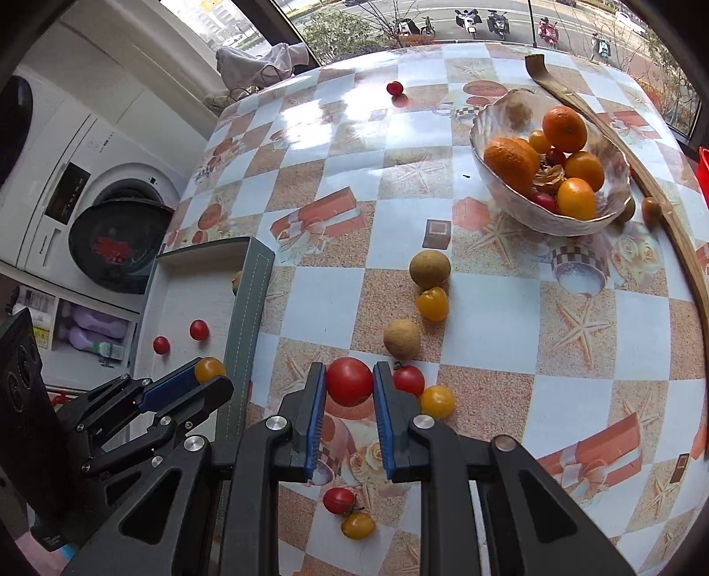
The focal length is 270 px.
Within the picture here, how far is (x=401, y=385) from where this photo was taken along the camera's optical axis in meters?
0.158

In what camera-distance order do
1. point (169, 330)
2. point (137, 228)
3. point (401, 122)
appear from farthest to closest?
1. point (137, 228)
2. point (169, 330)
3. point (401, 122)

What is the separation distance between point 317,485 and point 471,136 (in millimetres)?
279

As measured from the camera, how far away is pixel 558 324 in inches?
5.51

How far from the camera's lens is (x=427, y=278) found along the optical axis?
0.170 metres

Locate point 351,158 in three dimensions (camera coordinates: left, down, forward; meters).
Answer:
(-0.004, -0.148, 0.251)

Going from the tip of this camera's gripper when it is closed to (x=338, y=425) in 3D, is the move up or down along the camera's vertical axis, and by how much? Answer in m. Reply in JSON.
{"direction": "down", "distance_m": 0.053}

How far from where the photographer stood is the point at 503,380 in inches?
5.84

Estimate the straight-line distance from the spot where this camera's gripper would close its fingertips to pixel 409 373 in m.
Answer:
0.048

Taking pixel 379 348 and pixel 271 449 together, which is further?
pixel 379 348

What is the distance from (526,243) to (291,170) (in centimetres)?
25.4

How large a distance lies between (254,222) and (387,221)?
156mm

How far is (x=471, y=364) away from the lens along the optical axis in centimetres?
16.0

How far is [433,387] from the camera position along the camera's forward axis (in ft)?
0.507

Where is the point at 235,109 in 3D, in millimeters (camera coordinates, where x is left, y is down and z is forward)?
(233, -401, 423)

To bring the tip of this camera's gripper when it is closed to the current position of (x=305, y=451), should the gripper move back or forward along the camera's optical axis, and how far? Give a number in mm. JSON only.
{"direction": "back", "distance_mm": 58}

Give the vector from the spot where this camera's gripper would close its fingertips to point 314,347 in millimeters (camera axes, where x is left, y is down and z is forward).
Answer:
(27, -2, 82)

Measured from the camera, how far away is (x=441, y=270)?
0.541 ft

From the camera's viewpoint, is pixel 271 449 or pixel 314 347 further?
pixel 314 347

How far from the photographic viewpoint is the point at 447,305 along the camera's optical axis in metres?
0.165

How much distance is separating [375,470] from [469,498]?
0.138 metres

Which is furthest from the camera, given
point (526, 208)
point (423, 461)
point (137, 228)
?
point (137, 228)

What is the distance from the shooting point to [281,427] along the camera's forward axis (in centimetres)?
7.7

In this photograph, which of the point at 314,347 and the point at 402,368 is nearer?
the point at 402,368

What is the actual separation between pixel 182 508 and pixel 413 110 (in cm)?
34.5

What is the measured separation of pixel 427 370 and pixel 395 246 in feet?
0.315

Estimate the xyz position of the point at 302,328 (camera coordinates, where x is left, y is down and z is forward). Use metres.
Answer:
(0.037, 0.021, 0.220)
